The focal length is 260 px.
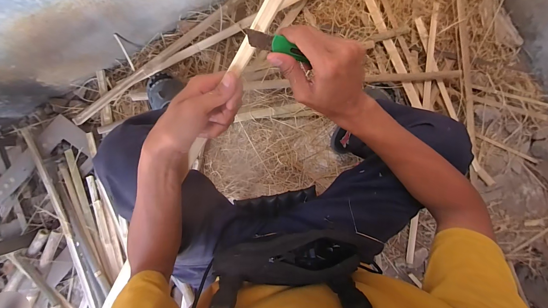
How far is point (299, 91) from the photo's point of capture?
31.8 centimetres

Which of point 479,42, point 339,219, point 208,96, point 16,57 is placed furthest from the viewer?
point 479,42

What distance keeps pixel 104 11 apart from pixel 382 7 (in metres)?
0.87

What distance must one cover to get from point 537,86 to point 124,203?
1.31 meters

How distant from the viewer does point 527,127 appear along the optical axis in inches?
35.43

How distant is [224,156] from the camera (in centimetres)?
99.0

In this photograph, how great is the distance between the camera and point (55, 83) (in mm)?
926

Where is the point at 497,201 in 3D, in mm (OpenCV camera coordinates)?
(810, 173, 947)

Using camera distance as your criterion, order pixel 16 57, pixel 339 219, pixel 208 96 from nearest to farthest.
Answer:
pixel 208 96 < pixel 339 219 < pixel 16 57

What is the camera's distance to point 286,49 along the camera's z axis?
0.985ft

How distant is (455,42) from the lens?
34.31 inches

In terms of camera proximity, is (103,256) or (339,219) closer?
(339,219)

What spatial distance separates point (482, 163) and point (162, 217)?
1.08 m

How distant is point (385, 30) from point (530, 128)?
607mm

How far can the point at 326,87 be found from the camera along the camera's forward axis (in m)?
0.30

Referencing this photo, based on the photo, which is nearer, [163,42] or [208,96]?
[208,96]

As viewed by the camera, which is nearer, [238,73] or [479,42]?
[238,73]

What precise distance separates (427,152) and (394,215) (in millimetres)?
184

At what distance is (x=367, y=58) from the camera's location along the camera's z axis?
90.9cm

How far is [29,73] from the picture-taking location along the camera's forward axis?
82.8 cm

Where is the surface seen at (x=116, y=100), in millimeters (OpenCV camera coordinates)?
(-578, -196, 954)

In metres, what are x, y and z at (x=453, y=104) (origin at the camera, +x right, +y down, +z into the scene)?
(0.618, -0.170, 0.898)

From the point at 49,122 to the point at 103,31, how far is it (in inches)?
16.55
